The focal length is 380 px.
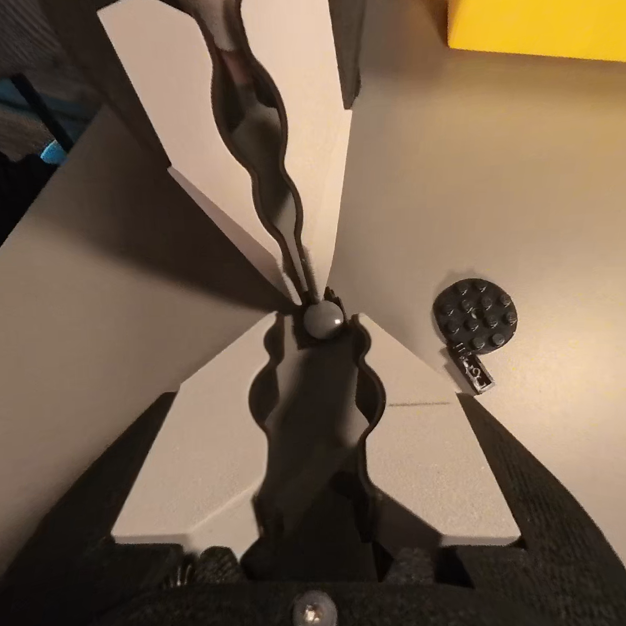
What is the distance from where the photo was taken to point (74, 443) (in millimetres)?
138

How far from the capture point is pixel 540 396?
14.4 centimetres

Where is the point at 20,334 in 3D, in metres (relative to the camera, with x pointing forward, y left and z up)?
(0.154, 0.117, -0.010)

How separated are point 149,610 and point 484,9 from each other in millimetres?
253

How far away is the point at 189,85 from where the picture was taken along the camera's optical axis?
0.397ft

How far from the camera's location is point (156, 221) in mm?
175

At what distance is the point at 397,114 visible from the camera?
7.82 inches

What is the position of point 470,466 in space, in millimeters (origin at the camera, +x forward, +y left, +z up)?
(72, -31, -31)

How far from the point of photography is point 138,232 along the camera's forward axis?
173 millimetres

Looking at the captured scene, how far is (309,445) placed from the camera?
0.137 metres

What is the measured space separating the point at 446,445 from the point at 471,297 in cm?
9.4

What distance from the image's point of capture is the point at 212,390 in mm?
94

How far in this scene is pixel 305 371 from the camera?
14.8cm

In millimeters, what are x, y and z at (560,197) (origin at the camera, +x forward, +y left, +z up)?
(179, -114, 51)
